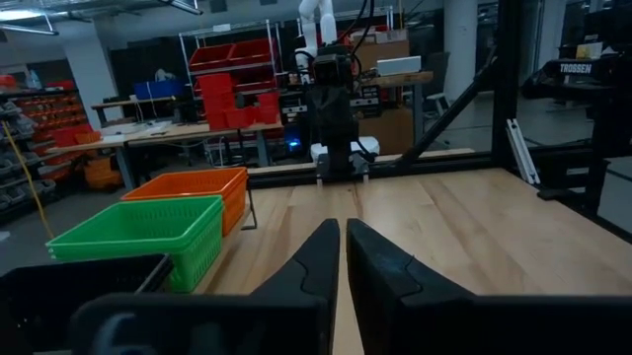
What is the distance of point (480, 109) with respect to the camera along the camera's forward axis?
5519 mm

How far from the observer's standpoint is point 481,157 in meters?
0.769

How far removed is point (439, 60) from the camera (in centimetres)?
377.1

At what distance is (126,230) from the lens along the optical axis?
429 mm

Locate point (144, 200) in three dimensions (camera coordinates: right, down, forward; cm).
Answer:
(-23.5, 2.7, 43.0)

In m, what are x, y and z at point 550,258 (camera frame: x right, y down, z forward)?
(0.292, 0.098, 0.397)

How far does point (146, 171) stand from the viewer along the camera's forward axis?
13.923 ft

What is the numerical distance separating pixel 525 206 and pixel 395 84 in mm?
1854

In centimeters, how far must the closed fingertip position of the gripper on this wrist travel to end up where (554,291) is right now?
35.3

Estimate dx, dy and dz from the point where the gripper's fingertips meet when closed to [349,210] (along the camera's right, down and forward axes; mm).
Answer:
(48, 37, 492)

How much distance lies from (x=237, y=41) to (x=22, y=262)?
3487 mm

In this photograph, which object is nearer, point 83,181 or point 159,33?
point 83,181

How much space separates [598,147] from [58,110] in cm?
520.3

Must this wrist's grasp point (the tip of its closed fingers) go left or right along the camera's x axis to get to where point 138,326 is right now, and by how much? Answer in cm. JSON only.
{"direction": "left", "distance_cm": 3.0}

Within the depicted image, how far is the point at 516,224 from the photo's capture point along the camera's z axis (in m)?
0.484

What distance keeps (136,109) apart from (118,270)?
15.556ft

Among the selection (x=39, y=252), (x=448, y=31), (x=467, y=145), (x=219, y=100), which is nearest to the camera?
(x=219, y=100)

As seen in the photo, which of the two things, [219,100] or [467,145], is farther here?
[467,145]

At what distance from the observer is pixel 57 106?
4.035 metres

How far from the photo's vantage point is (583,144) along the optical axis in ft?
2.432

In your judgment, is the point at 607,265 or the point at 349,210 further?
the point at 349,210

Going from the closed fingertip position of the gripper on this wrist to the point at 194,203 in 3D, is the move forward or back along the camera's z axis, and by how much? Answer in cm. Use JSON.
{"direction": "forward", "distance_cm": 30.5}

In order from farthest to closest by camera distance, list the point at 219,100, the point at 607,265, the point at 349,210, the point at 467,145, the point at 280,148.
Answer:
the point at 280,148
the point at 467,145
the point at 219,100
the point at 349,210
the point at 607,265

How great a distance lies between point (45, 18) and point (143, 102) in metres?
1.907

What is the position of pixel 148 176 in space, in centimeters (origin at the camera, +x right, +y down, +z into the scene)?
(-226.0, -6.2, 424.0)

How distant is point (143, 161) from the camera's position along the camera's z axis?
421.1cm

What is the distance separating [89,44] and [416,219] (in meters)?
5.594
